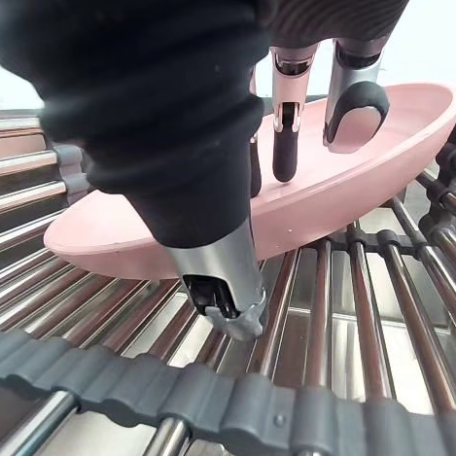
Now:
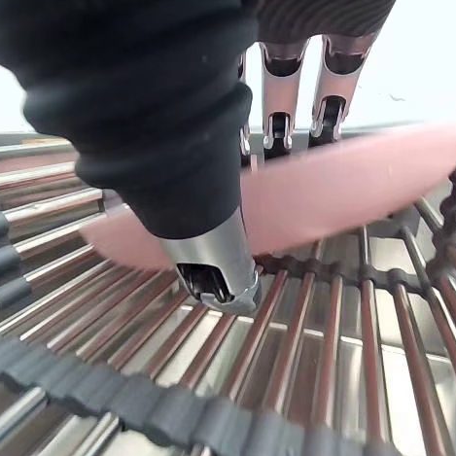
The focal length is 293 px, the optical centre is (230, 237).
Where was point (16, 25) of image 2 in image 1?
on the gripper
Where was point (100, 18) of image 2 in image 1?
on the gripper
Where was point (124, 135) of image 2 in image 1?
on the gripper
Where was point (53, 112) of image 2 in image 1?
on the gripper
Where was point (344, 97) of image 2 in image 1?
moved
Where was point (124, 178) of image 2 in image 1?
on the gripper
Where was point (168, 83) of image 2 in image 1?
on the gripper
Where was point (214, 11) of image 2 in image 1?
on the gripper
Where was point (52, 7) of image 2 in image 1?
on the gripper
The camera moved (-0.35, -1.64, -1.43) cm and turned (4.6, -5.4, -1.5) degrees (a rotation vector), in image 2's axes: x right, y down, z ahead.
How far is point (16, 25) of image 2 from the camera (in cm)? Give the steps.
In image 1: it moves with the camera, so can't triangulate
Depth ≈ 3.4 cm
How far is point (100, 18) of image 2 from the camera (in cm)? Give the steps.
In image 1: it moves with the camera, so can't triangulate
Depth ≈ 3.4 cm
